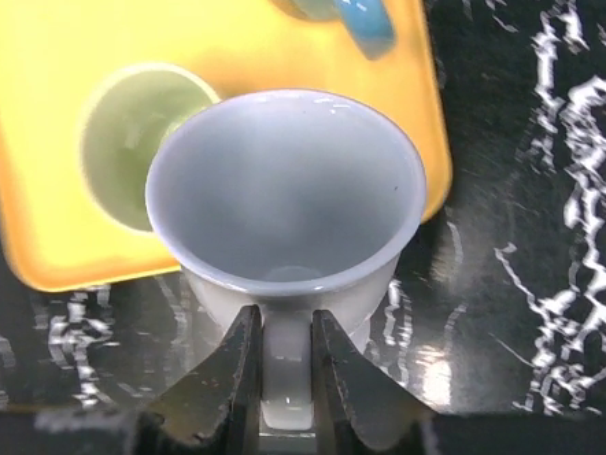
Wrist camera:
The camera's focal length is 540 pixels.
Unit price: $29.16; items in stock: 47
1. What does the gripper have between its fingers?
It is gripping the handle of a pale grey-white mug.
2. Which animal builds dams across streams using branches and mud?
The beaver
3. Guess how far point x=7, y=184 is from the lens. (Unit: inches) Just the number.
15.1
4. Please compute the straight-line distance between point x=577, y=365 and the pale grey-white mug @ x=288, y=199. (Unit: inches) Just the number.
9.0
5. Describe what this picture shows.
A gripper holds a pale mug by its handle above a black, white-veined surface, with a yellow-orange tray holding a green cup and a partly visible blue item behind it.
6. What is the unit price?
$29.16
7. At what distance from the camera does point x=520, y=192 appear, in inches? Just the number.
12.7
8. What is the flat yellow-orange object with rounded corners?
A tray
